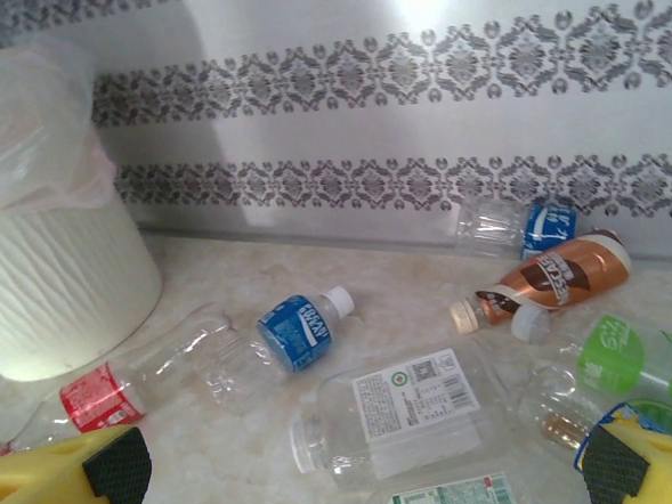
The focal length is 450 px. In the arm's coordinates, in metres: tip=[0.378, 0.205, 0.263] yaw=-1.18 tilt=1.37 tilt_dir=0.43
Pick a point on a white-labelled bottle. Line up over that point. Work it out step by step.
White-labelled bottle: at (399, 411)
Going straight down, the gripper lands: below the image
Offset right in the image ≈ -0.016 m
Offset up in the image ≈ 0.150 m
Image right, in the arm's axes = (cos(yaw), sin(yaw)) = (cos(-1.18), sin(-1.18)) = (0.381, -0.925)
Image up, in the arm's axes = (-sin(yaw), cos(yaw)) = (0.925, 0.381)
Move = offset right × image right + offset up × image up = -0.016 × (0.381, -0.925) + 0.150 × (0.925, 0.381) = (0.133, 0.072) m
Goal = tip + move = (0.378, 0.205) + (0.133, 0.072) = (0.511, 0.277) m
Distance to move = √(0.133² + 0.072²) = 0.151 m
Lined up to begin with (within 0.02 m)? 0.151 ≥ 0.02, so no
